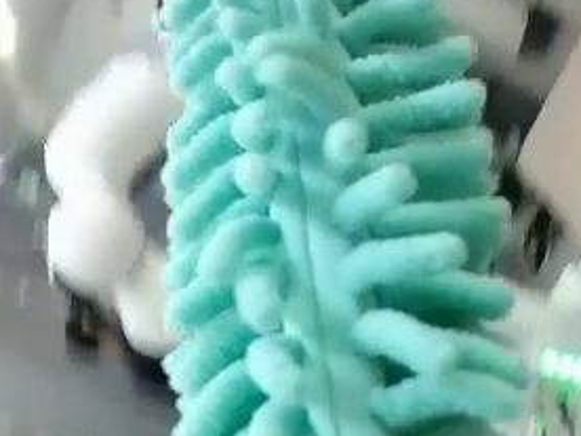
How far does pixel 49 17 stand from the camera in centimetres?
543.8

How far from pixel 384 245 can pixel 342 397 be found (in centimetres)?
2.6

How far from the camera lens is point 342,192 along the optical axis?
13.0cm

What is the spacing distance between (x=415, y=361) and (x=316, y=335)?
0.017 meters

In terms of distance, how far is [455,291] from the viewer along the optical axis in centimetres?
12.6

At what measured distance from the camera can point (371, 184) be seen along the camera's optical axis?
0.419 feet

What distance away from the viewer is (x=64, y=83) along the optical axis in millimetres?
6247

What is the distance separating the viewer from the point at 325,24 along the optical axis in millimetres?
141

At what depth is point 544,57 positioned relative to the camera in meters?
2.931

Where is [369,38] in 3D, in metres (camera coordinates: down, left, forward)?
(-0.035, -0.015, 0.143)

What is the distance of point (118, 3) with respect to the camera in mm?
5965

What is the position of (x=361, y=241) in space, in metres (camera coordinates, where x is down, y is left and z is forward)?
(0.004, -0.012, 0.129)

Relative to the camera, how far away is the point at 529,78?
2.516 metres

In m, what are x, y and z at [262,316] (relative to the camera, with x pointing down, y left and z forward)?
(0.016, 0.005, 0.125)
